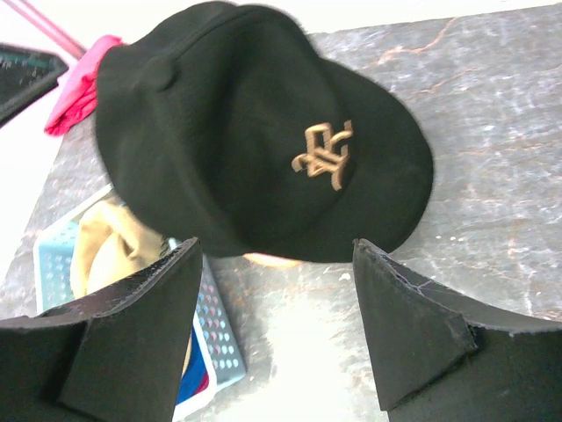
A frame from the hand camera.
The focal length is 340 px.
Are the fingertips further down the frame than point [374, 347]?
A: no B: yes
A
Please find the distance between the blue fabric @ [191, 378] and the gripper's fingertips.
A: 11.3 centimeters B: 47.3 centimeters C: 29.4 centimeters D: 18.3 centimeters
C
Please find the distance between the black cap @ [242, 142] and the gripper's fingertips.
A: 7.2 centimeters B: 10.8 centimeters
A
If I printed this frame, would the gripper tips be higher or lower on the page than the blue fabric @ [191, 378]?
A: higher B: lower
A
